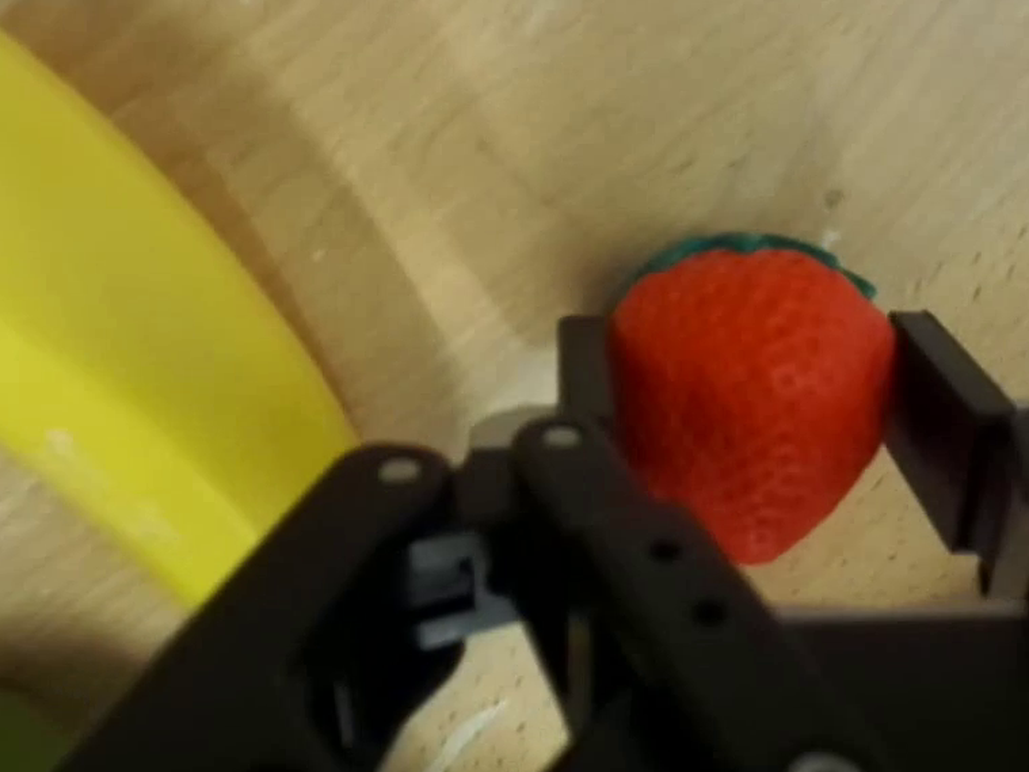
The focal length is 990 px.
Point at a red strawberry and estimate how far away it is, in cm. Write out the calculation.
Location: (755, 432)
Endpoints: (636, 279), (862, 474)
Size in pixels = √((862 − 636)² + (474 − 279)²) = 298 px
True size ≈ 4.6 cm
Distance from the camera = focal length × true size / size in pixels = 990 × 4.6 / 298 = 15.3 cm
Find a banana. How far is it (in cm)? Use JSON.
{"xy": [34, 229], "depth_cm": 11.9}
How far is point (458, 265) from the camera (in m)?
0.162
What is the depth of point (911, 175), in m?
0.175
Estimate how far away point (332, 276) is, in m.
0.159
